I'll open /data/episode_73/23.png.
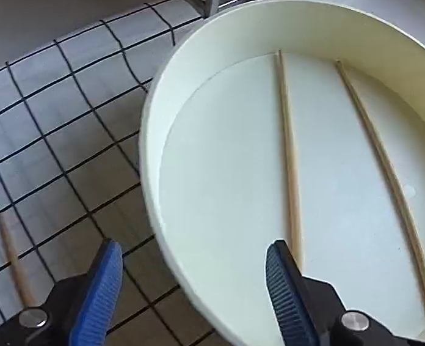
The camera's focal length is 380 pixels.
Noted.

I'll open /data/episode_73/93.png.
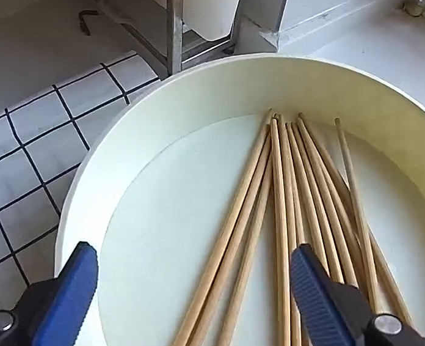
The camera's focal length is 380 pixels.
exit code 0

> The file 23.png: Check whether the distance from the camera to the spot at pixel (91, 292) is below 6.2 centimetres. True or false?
false
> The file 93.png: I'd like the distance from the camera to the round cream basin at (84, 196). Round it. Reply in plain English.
The distance from the camera to the round cream basin at (84, 196) comes out to 20 centimetres.
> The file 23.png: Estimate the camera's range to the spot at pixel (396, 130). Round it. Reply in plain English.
Relative to the camera, the spot at pixel (396, 130) sits at a depth of 31 centimetres.
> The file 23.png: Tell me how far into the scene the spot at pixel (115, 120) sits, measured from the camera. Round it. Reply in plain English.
Looking through the camera, the spot at pixel (115, 120) is about 30 centimetres away.
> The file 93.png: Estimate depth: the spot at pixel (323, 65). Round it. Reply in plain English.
The spot at pixel (323, 65) lies at roughly 26 centimetres from the camera.
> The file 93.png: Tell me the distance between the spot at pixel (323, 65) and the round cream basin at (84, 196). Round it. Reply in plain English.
The spot at pixel (323, 65) and the round cream basin at (84, 196) are 19 centimetres apart.
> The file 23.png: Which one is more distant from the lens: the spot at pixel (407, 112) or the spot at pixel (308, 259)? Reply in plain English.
Of the pair the spot at pixel (407, 112) and the spot at pixel (308, 259), the one farther out is the spot at pixel (407, 112).
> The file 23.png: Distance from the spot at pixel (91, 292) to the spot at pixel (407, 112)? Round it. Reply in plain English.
Measured point to point, the spot at pixel (407, 112) and the spot at pixel (91, 292) are 33 centimetres apart.
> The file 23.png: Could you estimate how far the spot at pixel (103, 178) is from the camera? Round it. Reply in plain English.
The depth of the spot at pixel (103, 178) is 27 centimetres.
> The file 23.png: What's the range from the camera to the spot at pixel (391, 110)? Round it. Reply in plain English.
The spot at pixel (391, 110) appears at a camera distance of 32 centimetres.
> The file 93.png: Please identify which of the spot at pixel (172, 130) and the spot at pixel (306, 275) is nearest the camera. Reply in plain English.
Of the two, the spot at pixel (172, 130) and the spot at pixel (306, 275), the one nearest the camera is the spot at pixel (306, 275).
